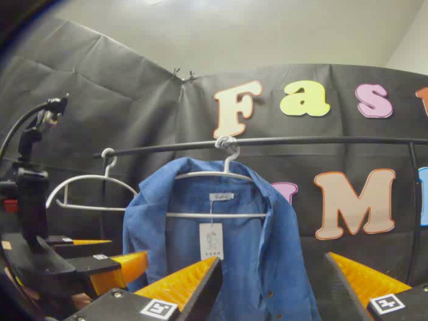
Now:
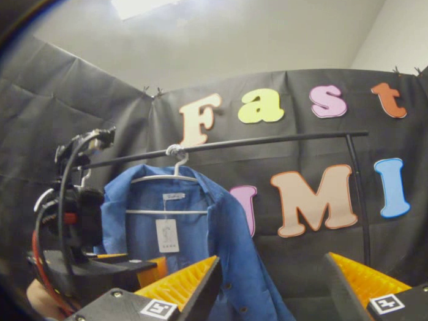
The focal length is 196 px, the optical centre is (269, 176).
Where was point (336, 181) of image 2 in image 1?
[379, 186]
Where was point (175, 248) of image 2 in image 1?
[219, 255]
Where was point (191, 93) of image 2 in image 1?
[228, 79]
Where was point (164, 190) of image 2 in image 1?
[211, 189]
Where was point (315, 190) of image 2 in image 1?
[358, 193]
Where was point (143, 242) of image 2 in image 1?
[184, 250]
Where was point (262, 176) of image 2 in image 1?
[305, 174]
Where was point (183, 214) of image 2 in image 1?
[231, 217]
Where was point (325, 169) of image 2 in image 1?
[370, 172]
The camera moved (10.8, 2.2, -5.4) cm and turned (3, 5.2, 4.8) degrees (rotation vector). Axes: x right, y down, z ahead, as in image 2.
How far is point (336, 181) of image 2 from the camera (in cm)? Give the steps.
Match in image 1: (379, 186)
Lens distortion: too large to triangulate
Depth by eye ≈ 83.2 cm
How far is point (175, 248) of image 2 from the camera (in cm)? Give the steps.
Match in image 1: (219, 255)
Lens distortion: too large to triangulate
Depth by eye ≈ 41.8 cm
